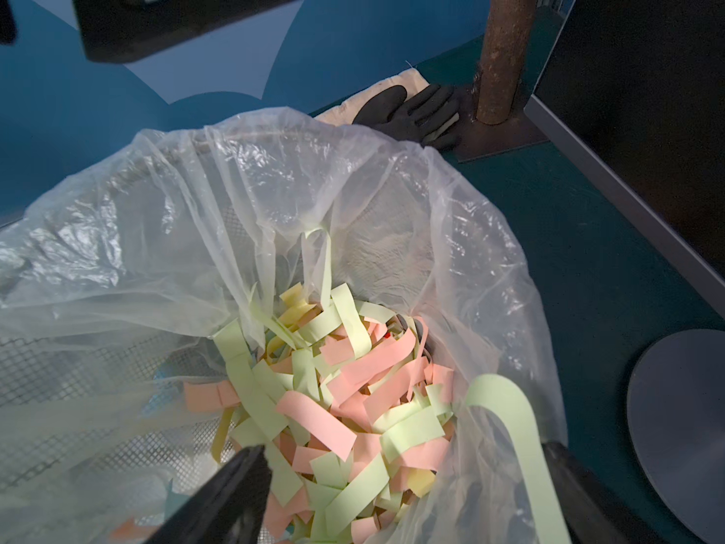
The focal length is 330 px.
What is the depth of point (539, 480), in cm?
8.9
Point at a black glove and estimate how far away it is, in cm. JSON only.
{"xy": [409, 120], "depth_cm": 49.6}
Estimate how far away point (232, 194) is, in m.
0.178
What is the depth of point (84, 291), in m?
0.154
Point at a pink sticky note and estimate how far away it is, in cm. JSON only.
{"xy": [297, 404], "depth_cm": 27.2}
